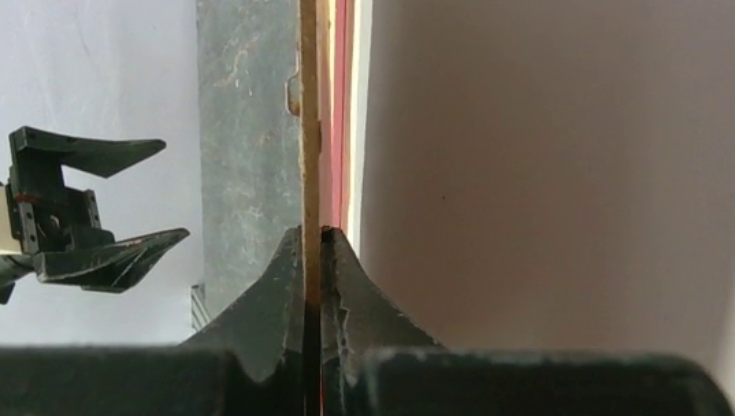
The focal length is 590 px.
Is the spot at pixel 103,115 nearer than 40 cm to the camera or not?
No.
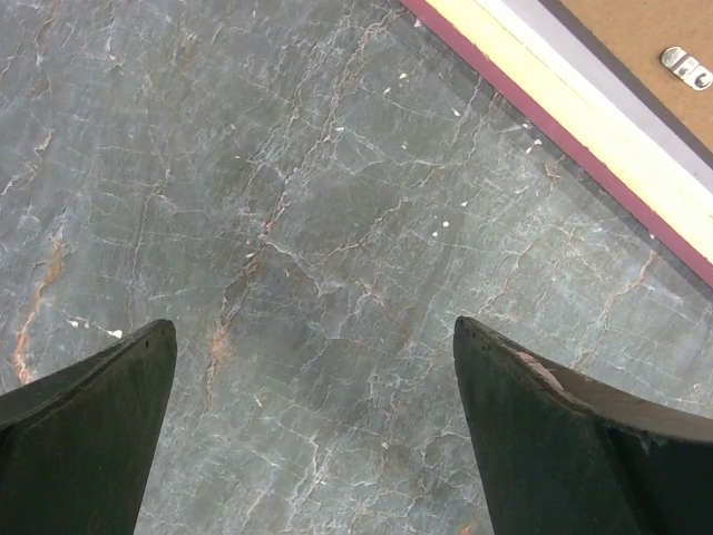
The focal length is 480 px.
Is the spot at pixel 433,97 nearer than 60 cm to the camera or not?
Yes.
